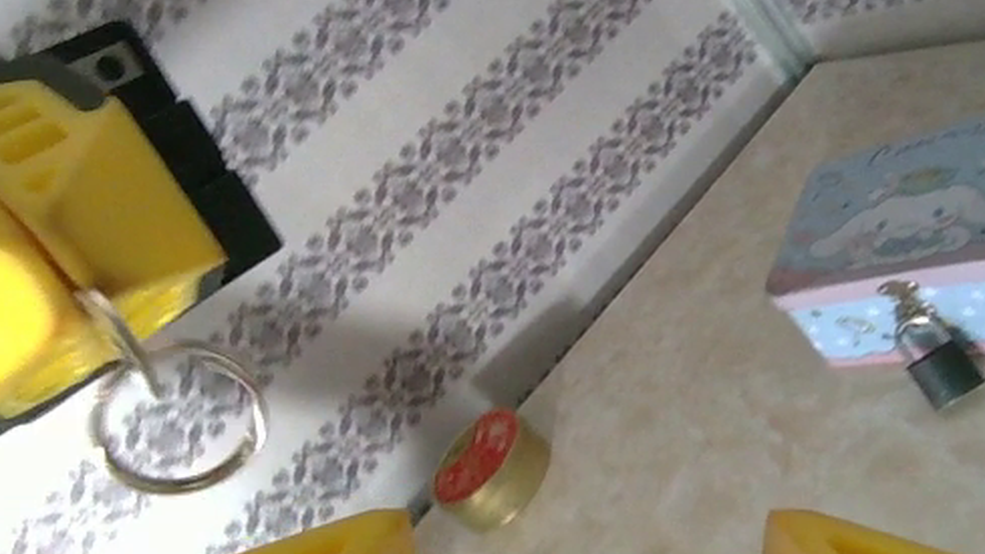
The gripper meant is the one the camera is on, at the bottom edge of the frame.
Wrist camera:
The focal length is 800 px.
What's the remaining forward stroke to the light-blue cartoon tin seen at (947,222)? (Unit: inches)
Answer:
~12.9 in
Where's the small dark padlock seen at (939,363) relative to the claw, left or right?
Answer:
Right
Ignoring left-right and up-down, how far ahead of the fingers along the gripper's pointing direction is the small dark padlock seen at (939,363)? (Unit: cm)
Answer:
~29.4 cm
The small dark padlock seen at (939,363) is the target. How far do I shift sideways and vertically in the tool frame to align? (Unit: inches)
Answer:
Right 7.7 in and down 6.8 in
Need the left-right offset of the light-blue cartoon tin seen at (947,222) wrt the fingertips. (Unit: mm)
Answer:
Right 200 mm
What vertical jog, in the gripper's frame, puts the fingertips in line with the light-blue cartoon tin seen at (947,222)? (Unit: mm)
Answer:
Down 103 mm
